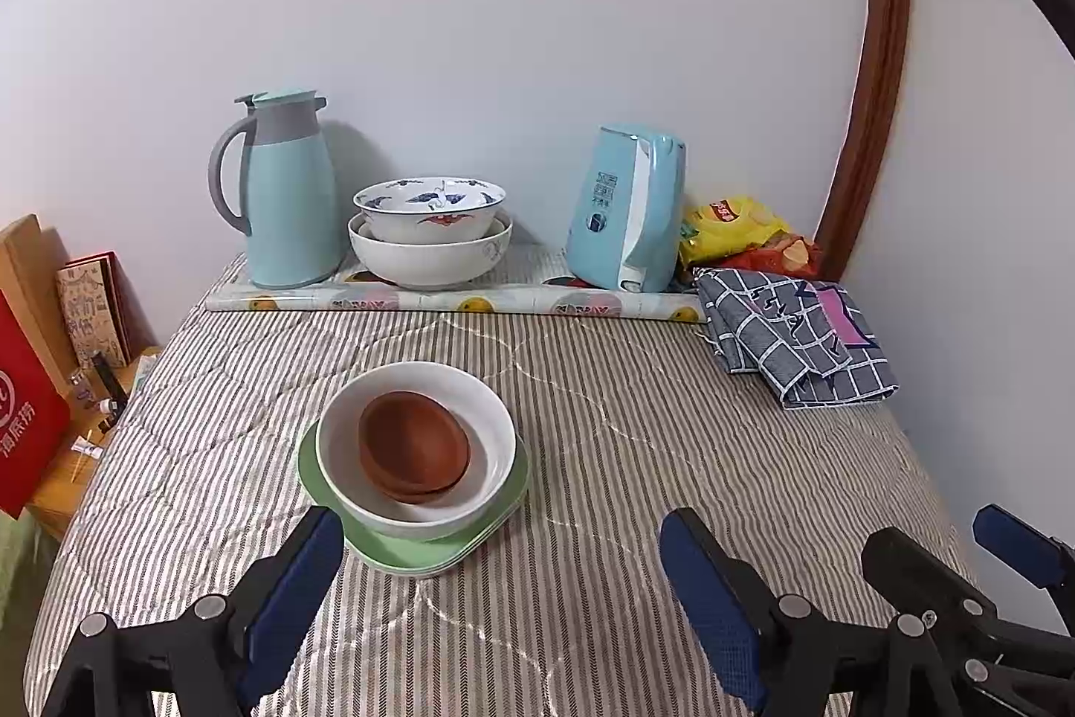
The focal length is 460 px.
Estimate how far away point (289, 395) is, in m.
0.39
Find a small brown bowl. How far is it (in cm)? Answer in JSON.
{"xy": [416, 451], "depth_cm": 28.6}
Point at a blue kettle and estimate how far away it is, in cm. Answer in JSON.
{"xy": [292, 223], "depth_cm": 46.8}
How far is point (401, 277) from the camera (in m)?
0.47
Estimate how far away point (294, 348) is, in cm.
43.7
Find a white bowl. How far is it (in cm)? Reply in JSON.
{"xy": [478, 407], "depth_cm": 30.5}
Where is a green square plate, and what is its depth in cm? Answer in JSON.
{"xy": [395, 555], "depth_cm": 25.6}
